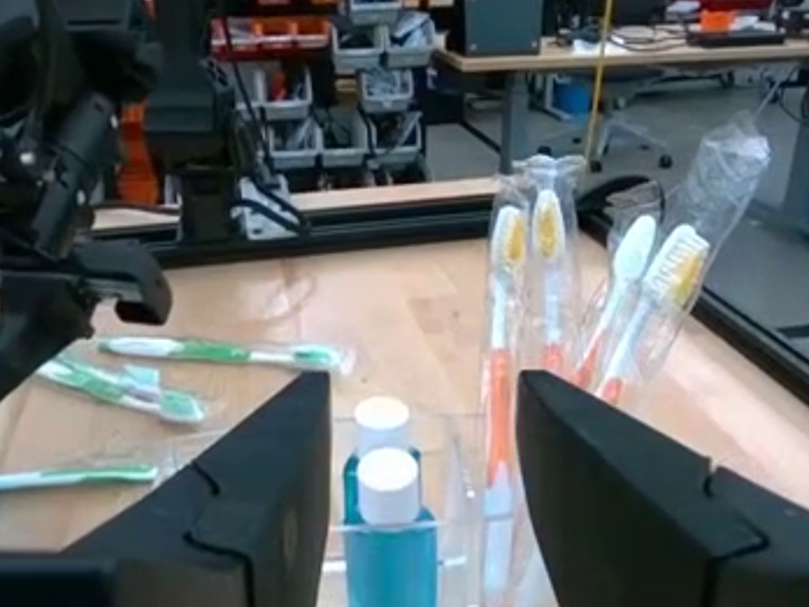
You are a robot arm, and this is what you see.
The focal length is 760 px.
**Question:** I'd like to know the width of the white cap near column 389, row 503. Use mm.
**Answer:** Approximately 23mm

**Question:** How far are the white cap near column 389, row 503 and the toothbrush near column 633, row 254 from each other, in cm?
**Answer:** Approximately 14.8cm

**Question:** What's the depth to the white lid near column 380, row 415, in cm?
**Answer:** Approximately 31.2cm

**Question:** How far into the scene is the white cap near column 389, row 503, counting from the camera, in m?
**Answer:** Approximately 0.276m

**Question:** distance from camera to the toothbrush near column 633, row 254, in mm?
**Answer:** Approximately 322mm

